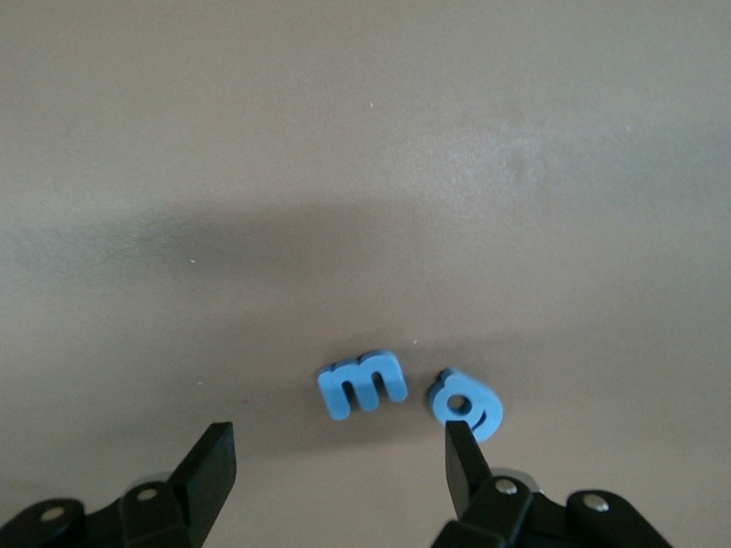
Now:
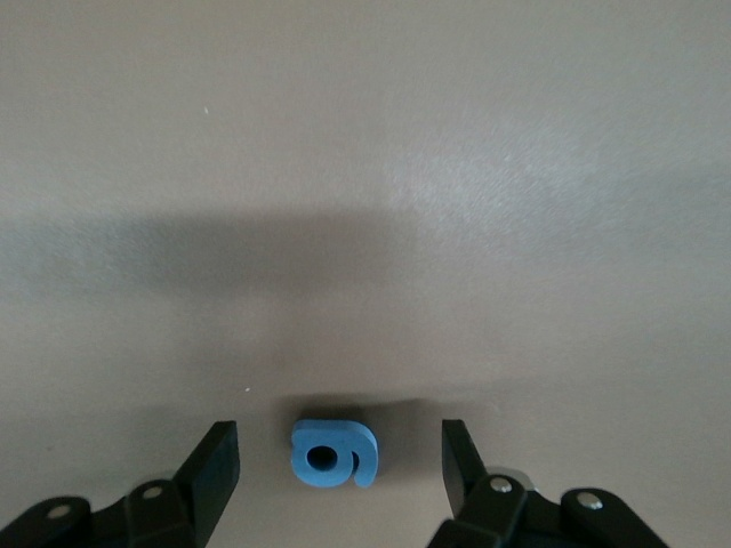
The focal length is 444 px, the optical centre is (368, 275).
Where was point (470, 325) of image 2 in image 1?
[598, 274]
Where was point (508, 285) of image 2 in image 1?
[630, 238]
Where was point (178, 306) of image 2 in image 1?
[352, 273]
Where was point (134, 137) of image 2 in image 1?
[310, 132]
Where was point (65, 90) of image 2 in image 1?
[251, 96]
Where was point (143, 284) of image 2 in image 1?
[321, 257]
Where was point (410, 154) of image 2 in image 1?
[545, 131]
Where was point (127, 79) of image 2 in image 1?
[303, 82]
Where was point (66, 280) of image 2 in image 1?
[256, 257]
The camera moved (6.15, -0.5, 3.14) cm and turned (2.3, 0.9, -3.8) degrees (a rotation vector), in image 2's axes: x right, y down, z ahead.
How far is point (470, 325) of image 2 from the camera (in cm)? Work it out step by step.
In image 1: (598, 274)
Lens distortion: small
Corrected for the turn = (598, 274) rotated by (-2.3, -0.9, 3.8) degrees = (589, 307)
Parallax in x = 589 - 470 = 119 px
Pixels from centre = 589 - 368 = 221 px
Depth = (focal length * move right - pixels from centre * move ahead) / parallax = (444 * 6.15 - 221 * 3.14) / 119 = (2730.6 - 693.94) / 119 = 2036.66 / 119 = 17.1 cm
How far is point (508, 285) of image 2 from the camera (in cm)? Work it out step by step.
In image 1: (630, 238)
Lens distortion: small
Corrected for the turn = (630, 238) rotated by (-2.3, -0.9, 3.8) degrees = (622, 273)
Parallax in x = 622 - 508 = 114 px
Pixels from centre = 622 - 368 = 254 px
Depth = (focal length * move right - pixels from centre * move ahead) / parallax = (444 * 6.15 - 254 * 3.14) / 114 = (2730.6 - 797.56) / 114 = 1933.04 / 114 = 17.0 cm
